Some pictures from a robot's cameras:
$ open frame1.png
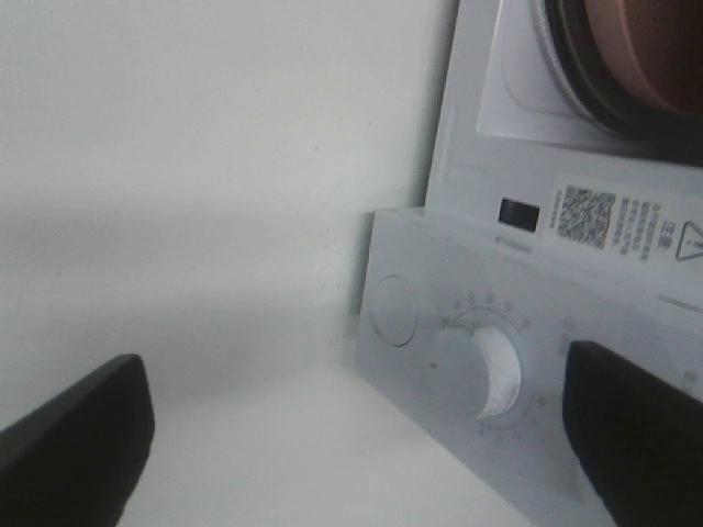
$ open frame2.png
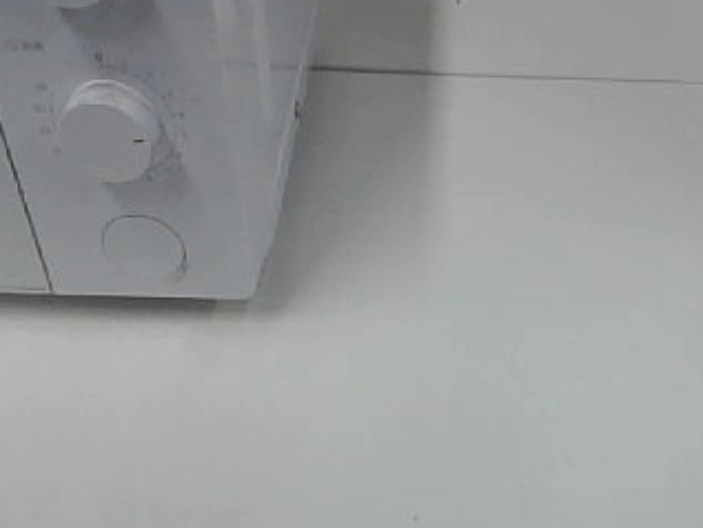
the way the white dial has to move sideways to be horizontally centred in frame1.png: left.
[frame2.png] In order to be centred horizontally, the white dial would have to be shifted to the right.
